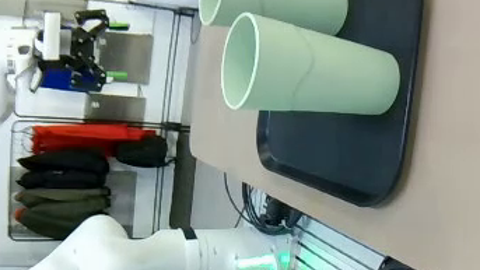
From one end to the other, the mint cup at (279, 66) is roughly 17.2 cm.
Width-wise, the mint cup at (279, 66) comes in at 7.2 cm.
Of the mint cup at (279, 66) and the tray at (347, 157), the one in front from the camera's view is the mint cup.
